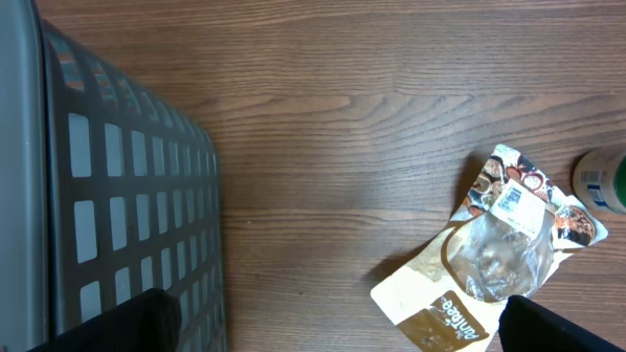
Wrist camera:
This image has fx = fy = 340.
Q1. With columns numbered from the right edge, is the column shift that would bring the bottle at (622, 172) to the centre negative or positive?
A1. positive

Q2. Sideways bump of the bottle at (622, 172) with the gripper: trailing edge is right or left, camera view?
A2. left

